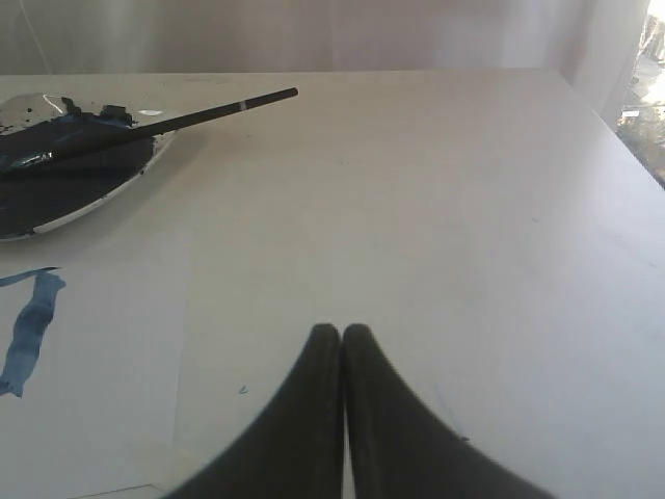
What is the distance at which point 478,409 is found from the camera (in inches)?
11.29

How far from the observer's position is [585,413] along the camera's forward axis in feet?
0.936

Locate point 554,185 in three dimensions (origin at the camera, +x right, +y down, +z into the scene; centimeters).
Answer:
(20.9, -3.8, 48.2)

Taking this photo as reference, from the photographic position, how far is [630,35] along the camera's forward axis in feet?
2.432

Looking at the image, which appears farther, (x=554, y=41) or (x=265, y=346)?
(x=554, y=41)

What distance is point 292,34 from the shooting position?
29.95 inches

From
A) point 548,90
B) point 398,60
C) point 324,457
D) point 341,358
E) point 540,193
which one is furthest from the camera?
point 398,60

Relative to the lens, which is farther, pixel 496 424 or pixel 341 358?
pixel 496 424

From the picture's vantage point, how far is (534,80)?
0.713 meters

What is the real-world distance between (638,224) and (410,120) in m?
0.268

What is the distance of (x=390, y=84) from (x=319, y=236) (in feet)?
1.190

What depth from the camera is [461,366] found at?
31.0 centimetres

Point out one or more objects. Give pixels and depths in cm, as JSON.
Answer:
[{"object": "brush", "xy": [197, 115], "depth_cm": 51.4}, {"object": "blue triangle", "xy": [28, 327], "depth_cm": 33.5}, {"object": "paper", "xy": [104, 385], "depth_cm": 29.9}]

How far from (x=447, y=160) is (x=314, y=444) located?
47.6 centimetres

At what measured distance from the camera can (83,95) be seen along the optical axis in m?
0.668

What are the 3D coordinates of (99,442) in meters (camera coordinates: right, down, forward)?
(-0.121, 0.113, 0.269)

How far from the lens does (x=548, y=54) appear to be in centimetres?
76.0

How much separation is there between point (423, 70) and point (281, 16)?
0.226 m
